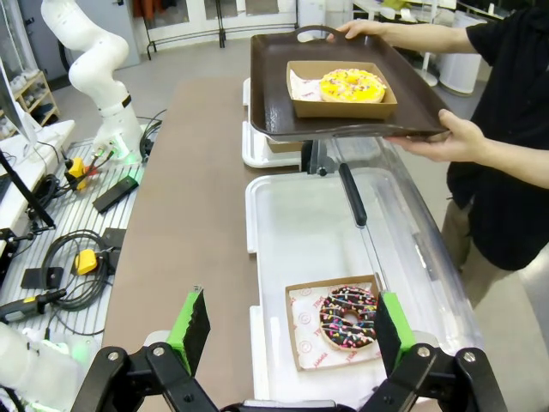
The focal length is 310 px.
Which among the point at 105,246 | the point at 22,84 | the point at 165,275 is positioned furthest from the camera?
the point at 22,84

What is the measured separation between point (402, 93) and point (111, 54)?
805 mm

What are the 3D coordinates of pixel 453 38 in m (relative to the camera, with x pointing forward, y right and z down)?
(0.564, 0.406, -0.405)

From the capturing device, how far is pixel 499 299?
1.26m

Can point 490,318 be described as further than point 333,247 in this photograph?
Yes

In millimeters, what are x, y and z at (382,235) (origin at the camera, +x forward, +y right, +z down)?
(543, 187, 42)

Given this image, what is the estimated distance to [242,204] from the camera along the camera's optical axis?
2.016ft

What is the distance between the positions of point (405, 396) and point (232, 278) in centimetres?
45.1

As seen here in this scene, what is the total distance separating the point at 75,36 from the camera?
0.65 meters

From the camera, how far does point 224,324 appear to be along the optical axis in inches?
17.84

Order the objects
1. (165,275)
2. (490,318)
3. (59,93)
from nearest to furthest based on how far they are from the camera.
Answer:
1. (165,275)
2. (490,318)
3. (59,93)

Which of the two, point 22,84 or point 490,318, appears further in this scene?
point 22,84

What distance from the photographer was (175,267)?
52.3 cm

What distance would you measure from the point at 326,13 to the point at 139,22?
2.52m

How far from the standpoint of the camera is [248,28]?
12.481ft

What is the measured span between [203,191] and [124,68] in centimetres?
390.0

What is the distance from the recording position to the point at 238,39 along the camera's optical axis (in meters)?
3.84

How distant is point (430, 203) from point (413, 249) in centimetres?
140.5

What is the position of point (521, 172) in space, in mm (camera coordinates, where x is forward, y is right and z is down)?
(356, 357, -58)

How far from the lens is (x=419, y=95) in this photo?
0.47 meters

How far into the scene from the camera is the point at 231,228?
0.58 meters

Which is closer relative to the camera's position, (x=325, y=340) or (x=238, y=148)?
(x=325, y=340)

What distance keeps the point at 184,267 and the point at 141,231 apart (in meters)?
0.13
